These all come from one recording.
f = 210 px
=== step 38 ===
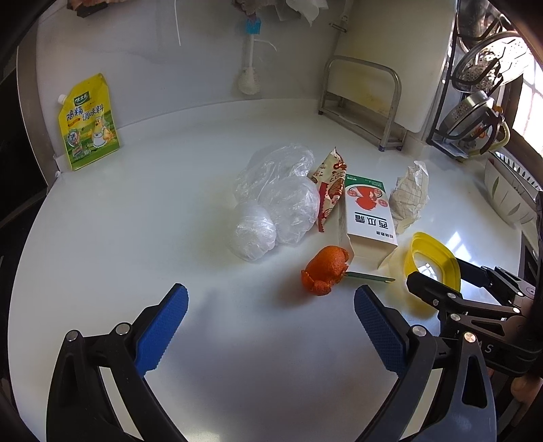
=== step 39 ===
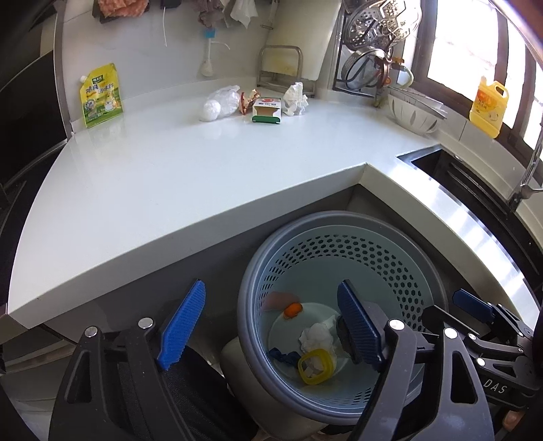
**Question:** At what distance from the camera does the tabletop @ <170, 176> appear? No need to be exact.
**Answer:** 201 millimetres

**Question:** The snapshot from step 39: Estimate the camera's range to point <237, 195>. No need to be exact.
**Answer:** 185 millimetres

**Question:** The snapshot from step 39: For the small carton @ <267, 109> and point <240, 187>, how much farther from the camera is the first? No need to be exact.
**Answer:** 134 millimetres

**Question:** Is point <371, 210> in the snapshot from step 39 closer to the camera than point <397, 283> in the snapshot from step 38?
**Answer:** No

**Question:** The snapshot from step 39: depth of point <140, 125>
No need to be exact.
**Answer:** 328 millimetres

